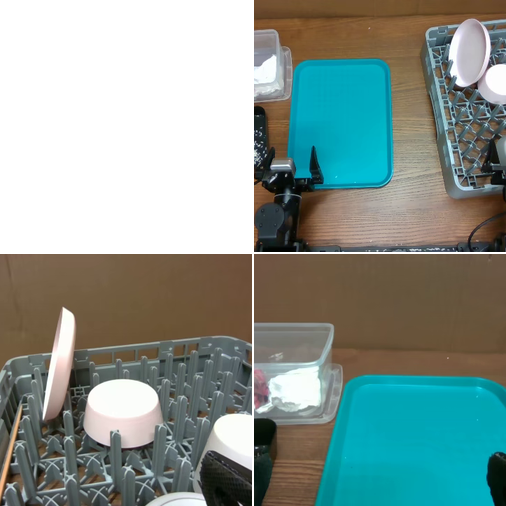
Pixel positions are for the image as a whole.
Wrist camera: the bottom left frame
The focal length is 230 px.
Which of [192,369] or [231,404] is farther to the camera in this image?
[192,369]

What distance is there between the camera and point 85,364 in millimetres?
466

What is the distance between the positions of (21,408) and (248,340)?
1.995 ft

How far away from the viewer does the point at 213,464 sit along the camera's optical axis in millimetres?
91

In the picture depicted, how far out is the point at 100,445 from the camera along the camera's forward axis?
33.5cm

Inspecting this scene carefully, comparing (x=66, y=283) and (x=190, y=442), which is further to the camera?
(x=66, y=283)

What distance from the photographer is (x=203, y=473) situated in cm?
9.9

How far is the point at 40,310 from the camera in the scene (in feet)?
1.735

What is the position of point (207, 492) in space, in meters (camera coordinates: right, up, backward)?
(0.032, -0.045, -0.096)

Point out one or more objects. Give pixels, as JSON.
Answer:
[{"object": "thin wooden stick", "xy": [10, 450]}]

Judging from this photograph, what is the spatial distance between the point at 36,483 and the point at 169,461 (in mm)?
178

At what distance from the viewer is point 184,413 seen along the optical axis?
0.358 metres

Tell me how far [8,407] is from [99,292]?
1.110 feet

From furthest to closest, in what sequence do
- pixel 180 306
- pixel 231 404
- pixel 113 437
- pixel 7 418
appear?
pixel 180 306 → pixel 231 404 → pixel 7 418 → pixel 113 437

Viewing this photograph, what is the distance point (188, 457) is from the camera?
13.00 inches

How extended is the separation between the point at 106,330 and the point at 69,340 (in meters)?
0.306

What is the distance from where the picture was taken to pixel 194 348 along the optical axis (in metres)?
0.531

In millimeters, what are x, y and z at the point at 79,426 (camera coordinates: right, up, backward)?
(-77, -76, -371)
